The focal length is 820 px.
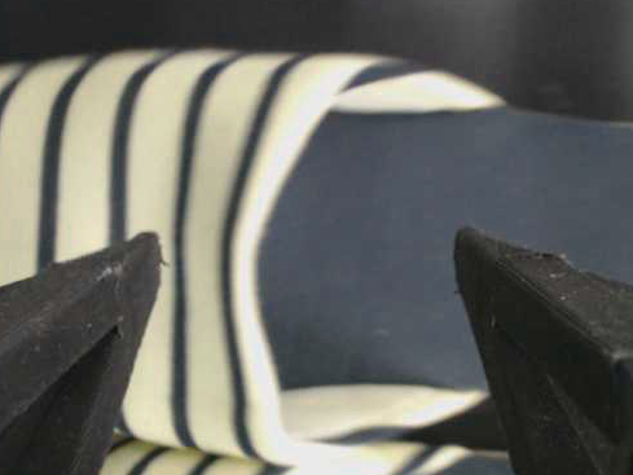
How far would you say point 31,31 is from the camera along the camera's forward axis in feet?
0.79

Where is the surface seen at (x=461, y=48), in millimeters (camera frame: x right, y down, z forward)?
(41, -54, 233)

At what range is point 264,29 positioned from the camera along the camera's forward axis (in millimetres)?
236

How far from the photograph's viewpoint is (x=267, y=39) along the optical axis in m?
0.24

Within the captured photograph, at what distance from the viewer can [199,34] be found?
0.780 feet

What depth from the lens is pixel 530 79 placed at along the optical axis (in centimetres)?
23.4

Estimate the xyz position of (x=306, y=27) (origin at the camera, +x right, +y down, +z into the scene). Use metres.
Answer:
(-0.003, -0.060, 0.235)

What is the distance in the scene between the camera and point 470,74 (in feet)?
0.77

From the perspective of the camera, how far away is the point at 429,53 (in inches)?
9.23

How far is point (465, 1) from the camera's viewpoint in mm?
230

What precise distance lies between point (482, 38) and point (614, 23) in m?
0.04

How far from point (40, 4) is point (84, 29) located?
15 mm

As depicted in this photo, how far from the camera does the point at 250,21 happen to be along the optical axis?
23.6cm

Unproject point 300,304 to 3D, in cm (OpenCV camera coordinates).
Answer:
(-0.4, 1.8, 22.4)

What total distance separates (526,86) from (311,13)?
0.213ft
